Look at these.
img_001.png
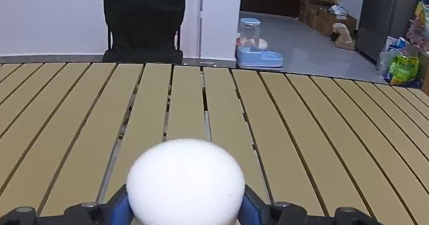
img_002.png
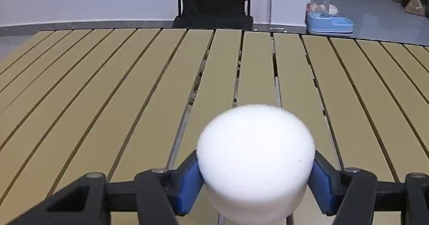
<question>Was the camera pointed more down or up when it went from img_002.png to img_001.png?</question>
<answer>Up.</answer>
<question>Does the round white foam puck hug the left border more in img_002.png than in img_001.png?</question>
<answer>No.</answer>
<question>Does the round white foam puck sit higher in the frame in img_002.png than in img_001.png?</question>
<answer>Yes.</answer>
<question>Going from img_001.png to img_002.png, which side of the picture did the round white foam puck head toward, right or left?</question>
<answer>Right.</answer>
